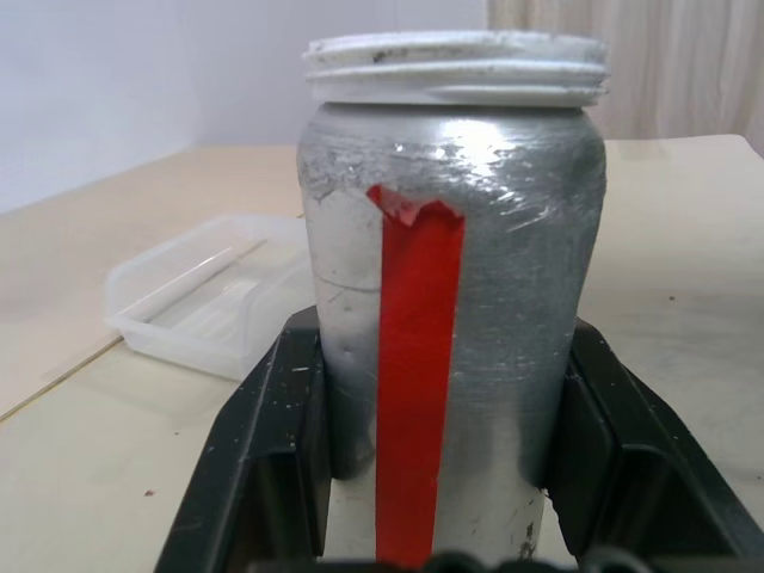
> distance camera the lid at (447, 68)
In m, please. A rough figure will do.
Somewhere near 0.05 m.
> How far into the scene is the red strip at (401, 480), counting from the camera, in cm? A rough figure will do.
It's 7 cm away.
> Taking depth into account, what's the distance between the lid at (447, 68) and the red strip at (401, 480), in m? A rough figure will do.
roughly 0.05 m
